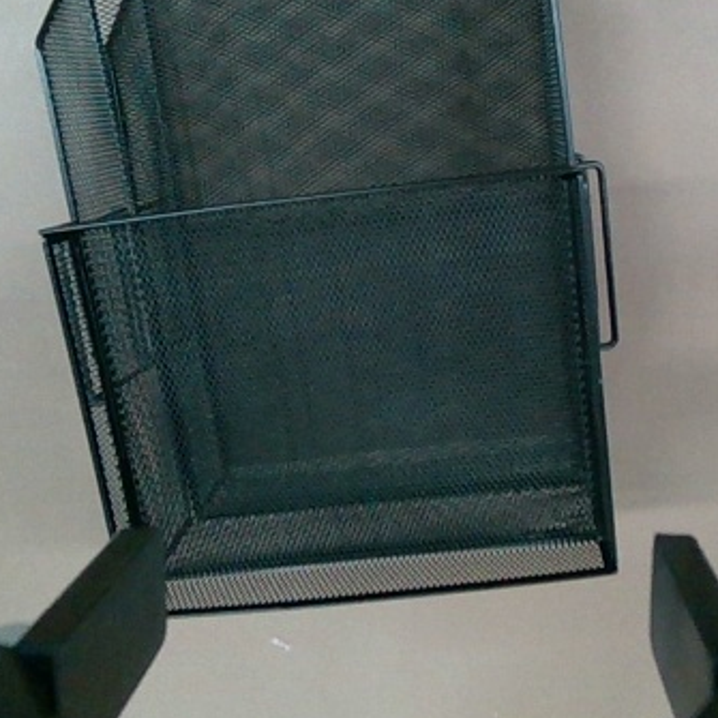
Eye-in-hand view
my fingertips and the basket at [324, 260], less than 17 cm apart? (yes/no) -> No
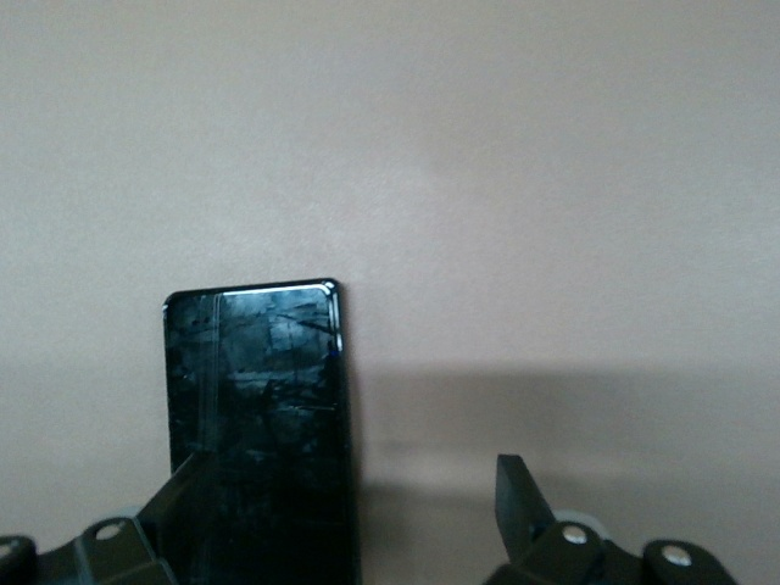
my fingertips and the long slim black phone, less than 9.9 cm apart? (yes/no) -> Yes
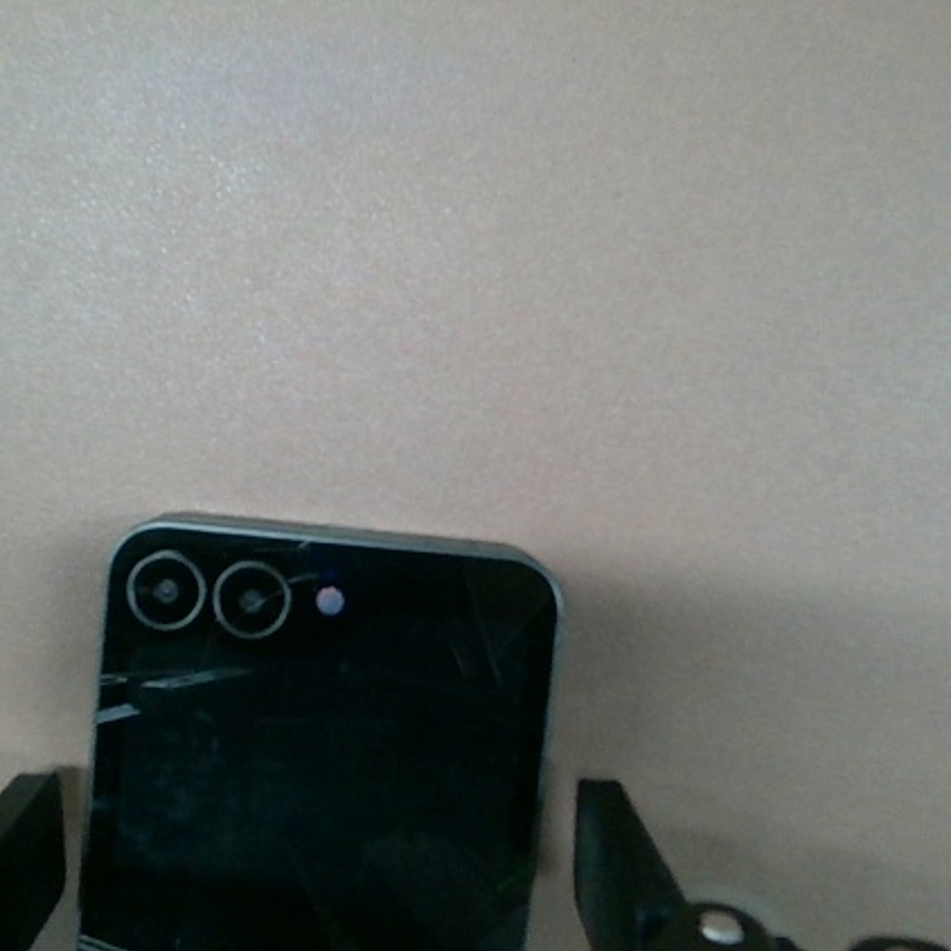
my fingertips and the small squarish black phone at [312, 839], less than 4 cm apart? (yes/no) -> Yes
